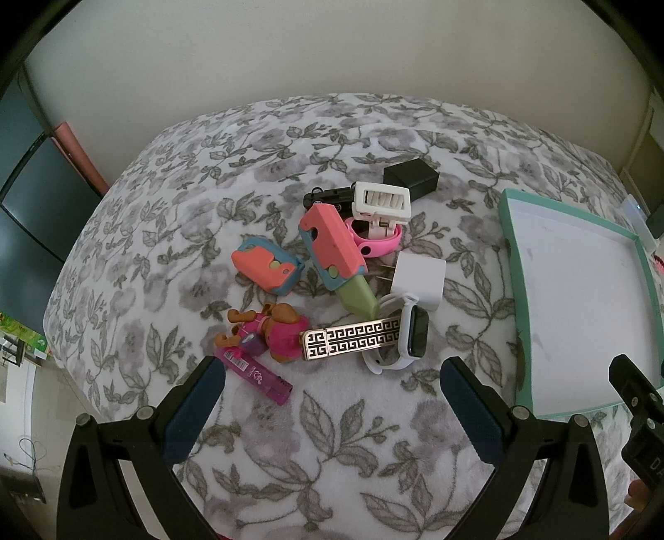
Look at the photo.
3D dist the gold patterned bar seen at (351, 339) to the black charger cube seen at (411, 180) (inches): 7.0
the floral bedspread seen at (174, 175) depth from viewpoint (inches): 15.4
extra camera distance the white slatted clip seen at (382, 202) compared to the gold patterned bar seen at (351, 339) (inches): 1.7
